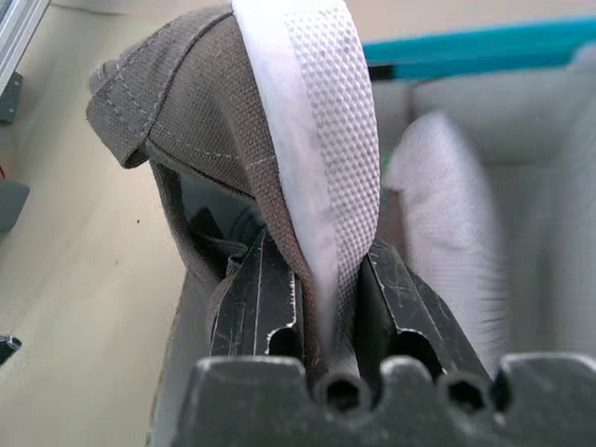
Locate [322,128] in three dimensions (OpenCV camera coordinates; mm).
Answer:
(5, -16, 63)

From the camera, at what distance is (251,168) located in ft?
0.215

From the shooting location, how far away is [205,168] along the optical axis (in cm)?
7.8

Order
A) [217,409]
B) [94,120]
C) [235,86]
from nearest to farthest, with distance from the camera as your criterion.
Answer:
[217,409]
[235,86]
[94,120]

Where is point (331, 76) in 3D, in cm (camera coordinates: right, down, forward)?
(0.6, -2.5, 6.3)

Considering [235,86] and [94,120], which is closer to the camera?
[235,86]

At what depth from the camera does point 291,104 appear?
61 mm

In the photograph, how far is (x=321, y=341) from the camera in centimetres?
7.3

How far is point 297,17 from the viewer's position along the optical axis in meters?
0.063

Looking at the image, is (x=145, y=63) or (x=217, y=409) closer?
(x=217, y=409)

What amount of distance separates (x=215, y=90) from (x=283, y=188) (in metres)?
0.024

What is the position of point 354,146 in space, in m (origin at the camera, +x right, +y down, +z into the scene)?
(0.011, -0.013, 0.065)

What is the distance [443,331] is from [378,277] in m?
0.014

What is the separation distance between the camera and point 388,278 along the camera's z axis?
2.68 inches

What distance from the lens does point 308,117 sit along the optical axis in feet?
0.204

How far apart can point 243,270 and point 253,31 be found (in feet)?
0.137

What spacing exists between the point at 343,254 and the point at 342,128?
23mm

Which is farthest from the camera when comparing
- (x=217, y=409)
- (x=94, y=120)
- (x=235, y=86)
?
(x=94, y=120)

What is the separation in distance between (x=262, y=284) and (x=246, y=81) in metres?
0.036

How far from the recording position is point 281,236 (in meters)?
0.066

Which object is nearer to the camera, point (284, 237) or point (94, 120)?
point (284, 237)

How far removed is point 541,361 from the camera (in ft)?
0.161

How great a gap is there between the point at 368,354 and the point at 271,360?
1.00 inches
